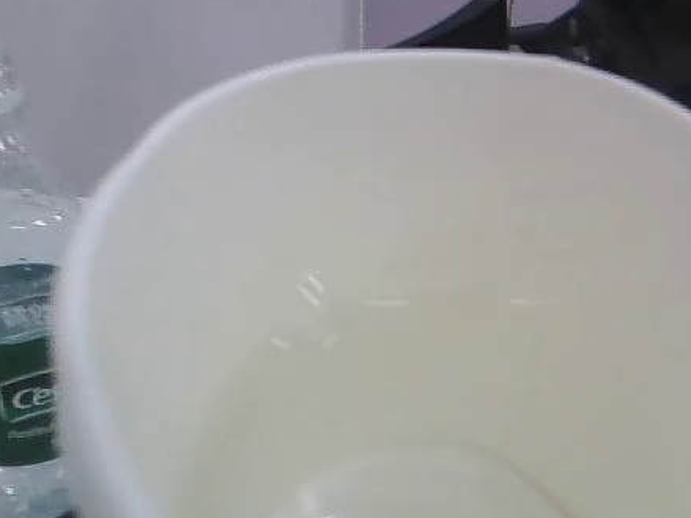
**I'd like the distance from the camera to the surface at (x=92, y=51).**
around 28.9 inches

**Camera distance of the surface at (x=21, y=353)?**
around 10.7 inches

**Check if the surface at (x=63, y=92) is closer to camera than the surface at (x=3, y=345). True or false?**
false

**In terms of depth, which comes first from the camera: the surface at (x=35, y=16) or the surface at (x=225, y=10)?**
the surface at (x=35, y=16)

